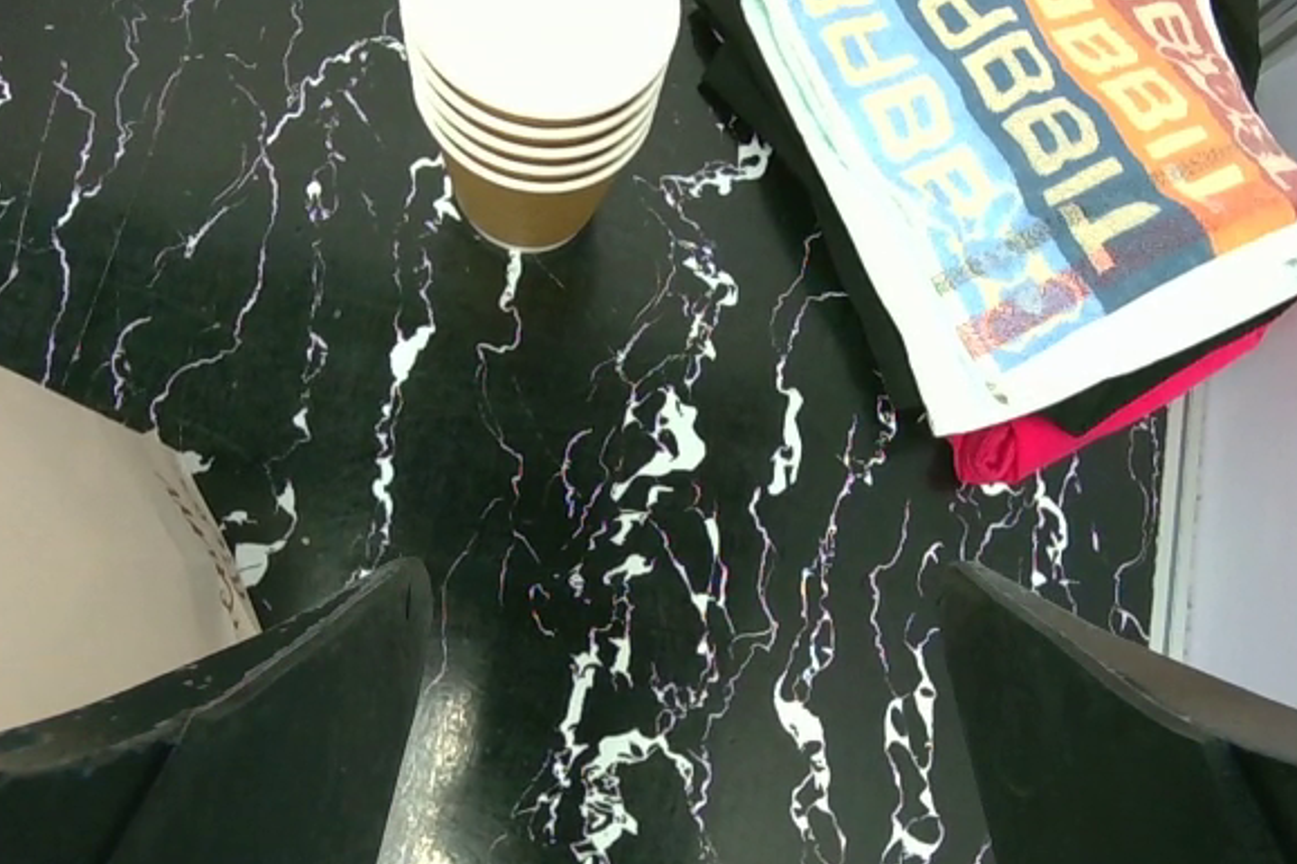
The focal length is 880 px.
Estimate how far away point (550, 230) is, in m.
0.38
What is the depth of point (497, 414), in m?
0.39
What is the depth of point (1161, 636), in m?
0.45
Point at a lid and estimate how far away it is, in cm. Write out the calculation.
Position in the image: (546, 19)
Endpoints: (402, 20), (678, 20)
Size in the image = 678 - 402 = 276 px
True size ~ 8.6 cm
Depth = focal length * true size / size in the image = 880 * 8.6 / 276 = 27.4 cm
